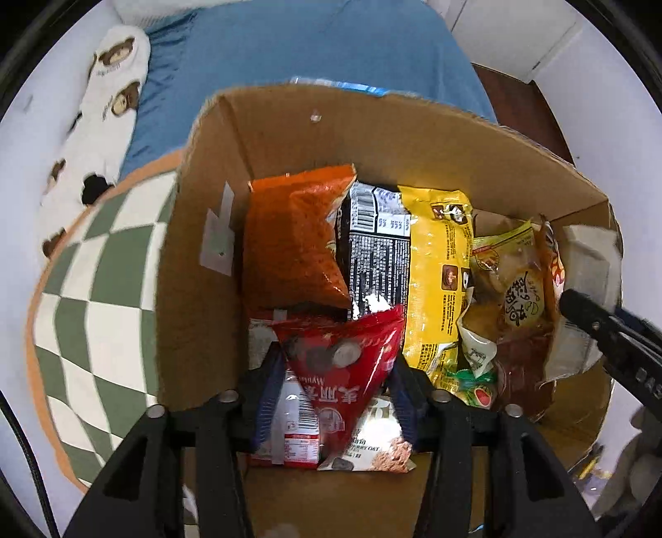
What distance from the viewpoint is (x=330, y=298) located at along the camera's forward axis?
14.5 centimetres

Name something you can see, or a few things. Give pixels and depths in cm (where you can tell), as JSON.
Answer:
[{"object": "yellow bag", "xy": [437, 265], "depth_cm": 16.2}, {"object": "orange bag", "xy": [293, 241], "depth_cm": 13.8}, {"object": "black pack", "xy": [375, 252], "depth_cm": 15.8}, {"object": "open cardboard box", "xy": [199, 299], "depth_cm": 11.4}, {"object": "red triangular snack pack", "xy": [344, 372], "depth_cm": 10.1}, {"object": "green-and-white checked cloth", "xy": [94, 289]}]

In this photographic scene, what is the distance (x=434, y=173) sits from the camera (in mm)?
158

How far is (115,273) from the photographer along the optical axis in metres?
0.17

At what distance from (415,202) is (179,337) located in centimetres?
16.9

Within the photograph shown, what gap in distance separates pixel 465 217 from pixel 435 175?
1.66 inches

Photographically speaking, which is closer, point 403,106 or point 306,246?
point 403,106

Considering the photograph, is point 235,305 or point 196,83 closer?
point 235,305

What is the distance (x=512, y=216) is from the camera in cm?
20.5

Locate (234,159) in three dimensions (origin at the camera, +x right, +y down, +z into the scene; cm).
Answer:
(-5.8, -7.2, 13.2)

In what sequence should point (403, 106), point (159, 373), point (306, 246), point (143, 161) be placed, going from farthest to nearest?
point (143, 161)
point (306, 246)
point (403, 106)
point (159, 373)

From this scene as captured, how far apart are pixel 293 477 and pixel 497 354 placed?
19.2cm

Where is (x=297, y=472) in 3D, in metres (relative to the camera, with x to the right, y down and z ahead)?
(-0.028, 0.160, 0.165)

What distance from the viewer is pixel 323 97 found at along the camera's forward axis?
98 mm

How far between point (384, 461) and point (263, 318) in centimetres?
13.6

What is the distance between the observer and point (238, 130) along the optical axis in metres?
0.12

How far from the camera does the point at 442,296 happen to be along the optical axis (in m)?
0.16

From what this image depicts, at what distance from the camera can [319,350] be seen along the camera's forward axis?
0.10m
